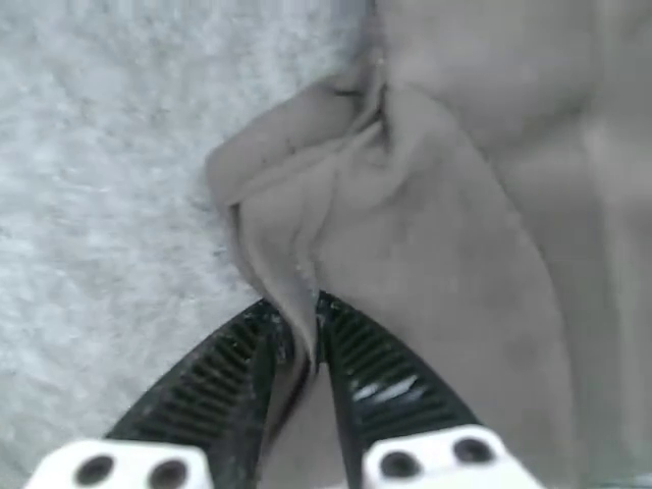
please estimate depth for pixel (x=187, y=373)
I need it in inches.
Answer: 3.8
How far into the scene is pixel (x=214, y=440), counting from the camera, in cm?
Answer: 8.1
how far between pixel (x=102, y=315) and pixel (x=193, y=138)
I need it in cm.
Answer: 5.6
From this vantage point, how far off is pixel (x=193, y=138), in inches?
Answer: 4.2
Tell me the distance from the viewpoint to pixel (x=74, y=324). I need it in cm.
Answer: 12.6
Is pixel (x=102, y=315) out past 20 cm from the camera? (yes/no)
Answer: no
